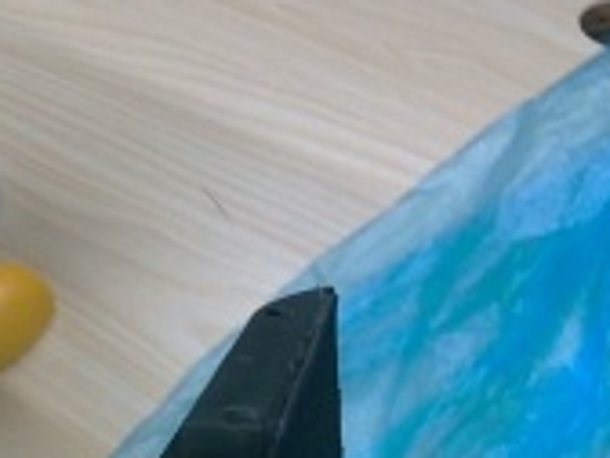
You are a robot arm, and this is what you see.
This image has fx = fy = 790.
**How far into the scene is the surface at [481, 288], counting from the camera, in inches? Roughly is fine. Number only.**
11

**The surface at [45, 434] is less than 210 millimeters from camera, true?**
No.

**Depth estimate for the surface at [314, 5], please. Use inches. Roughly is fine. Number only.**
18

